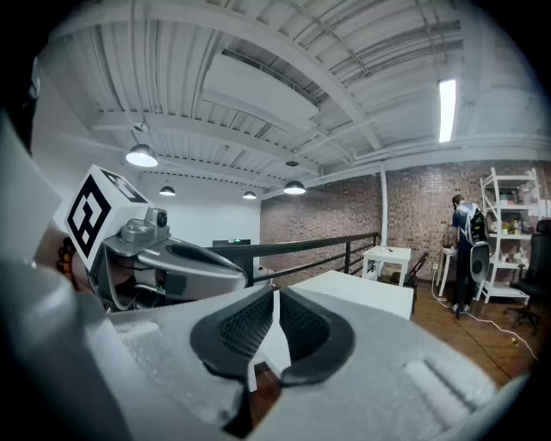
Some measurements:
Let me know the depth of the surface at (360, 248). I need it in metres.

1.90 m

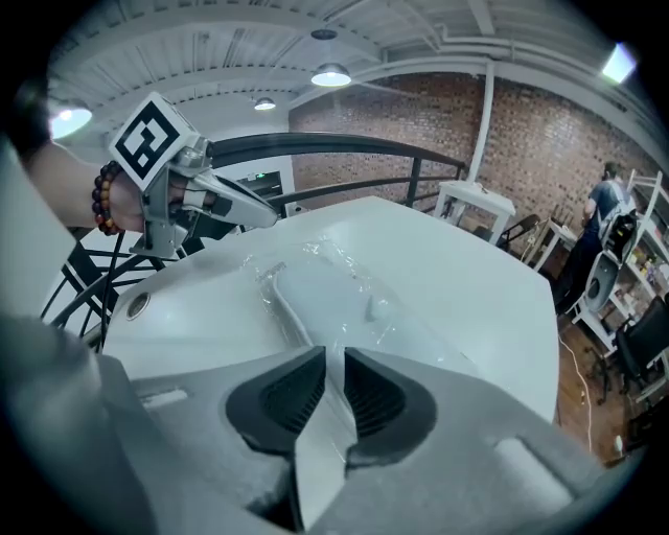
Let me know the depth of the surface at (263, 179). I need it in metres.

4.70 m

